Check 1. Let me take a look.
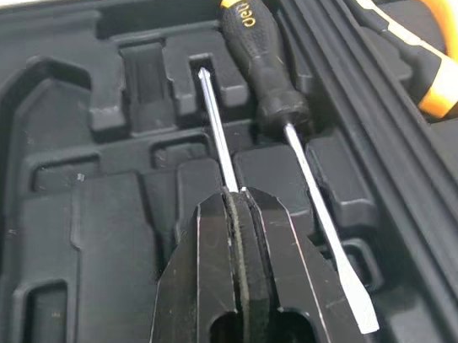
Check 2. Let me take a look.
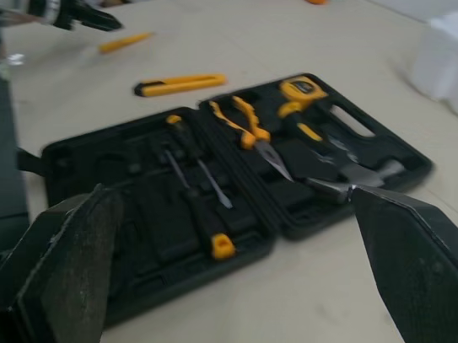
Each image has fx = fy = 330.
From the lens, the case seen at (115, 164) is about 14.9 in away.
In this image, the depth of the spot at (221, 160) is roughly 14.4 in.
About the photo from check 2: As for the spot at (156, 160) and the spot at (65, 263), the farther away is the spot at (156, 160).
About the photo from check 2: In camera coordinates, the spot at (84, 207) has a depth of 3.0 in.
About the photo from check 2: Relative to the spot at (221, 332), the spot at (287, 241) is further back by 2.2 in.
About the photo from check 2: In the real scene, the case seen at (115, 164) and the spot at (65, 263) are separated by 13.1 in, point to point.
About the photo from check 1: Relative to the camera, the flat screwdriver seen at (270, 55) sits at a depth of 5.4 in.
